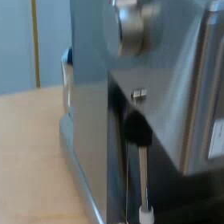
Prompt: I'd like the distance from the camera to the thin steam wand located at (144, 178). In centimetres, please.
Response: Approximately 39.6 cm.

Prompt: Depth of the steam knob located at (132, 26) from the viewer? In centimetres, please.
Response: I'd estimate 28.5 cm.

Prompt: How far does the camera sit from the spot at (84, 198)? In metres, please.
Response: 0.506 m.

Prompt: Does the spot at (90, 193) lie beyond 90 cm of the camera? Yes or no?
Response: no

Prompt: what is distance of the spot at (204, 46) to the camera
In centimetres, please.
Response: 22.4 cm, roughly.

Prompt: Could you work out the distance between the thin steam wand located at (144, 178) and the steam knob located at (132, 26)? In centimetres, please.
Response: It's about 15.2 cm.

